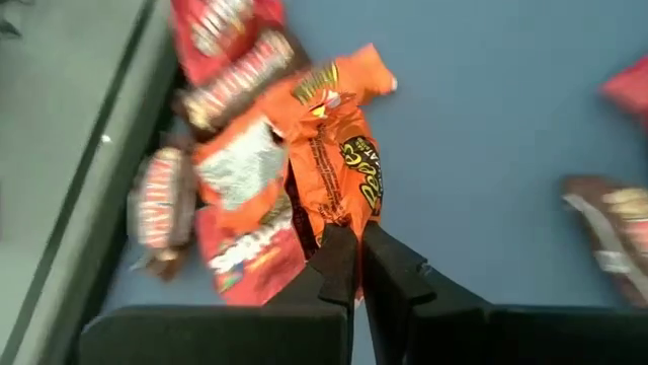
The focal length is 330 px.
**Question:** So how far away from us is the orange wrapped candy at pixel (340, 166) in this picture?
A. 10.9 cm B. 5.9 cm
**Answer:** A.

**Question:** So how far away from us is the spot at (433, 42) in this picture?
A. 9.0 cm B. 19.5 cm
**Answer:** B.

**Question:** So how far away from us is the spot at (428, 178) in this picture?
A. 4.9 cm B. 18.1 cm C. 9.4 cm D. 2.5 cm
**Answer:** B.

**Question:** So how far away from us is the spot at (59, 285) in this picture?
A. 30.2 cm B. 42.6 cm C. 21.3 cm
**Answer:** C.

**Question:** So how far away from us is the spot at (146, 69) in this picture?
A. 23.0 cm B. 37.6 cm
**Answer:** A.

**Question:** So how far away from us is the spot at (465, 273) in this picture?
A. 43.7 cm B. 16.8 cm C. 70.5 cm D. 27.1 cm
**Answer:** B.

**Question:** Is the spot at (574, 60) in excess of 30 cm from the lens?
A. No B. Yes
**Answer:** A.

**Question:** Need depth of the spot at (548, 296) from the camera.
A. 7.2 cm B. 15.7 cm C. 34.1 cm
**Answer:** B.

